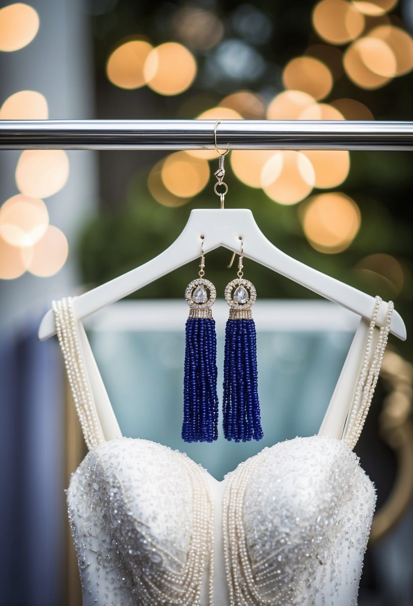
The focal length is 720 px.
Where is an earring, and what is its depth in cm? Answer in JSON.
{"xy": [200, 363], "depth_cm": 71.5}
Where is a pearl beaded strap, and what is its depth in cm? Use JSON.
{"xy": [367, 378], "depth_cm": 73.7}
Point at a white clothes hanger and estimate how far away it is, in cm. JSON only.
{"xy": [256, 251], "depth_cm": 71.3}
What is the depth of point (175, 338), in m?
1.053
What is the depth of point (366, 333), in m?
0.737
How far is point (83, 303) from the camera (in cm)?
73.0
